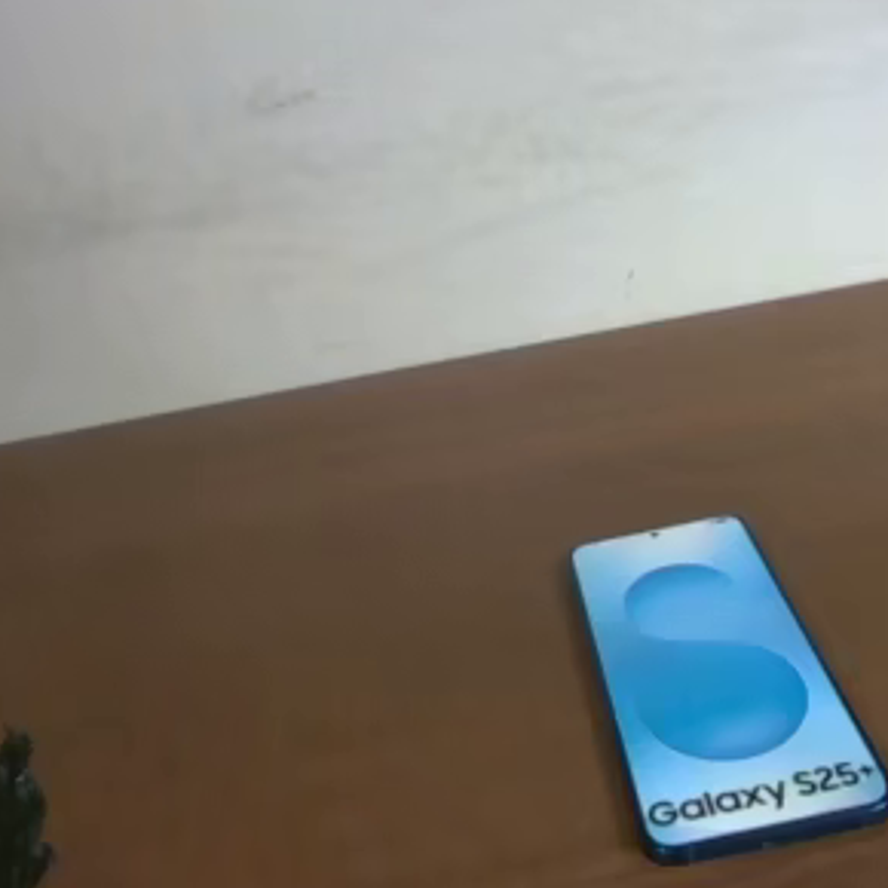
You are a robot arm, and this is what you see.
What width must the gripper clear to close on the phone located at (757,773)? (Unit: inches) about 2.9 inches
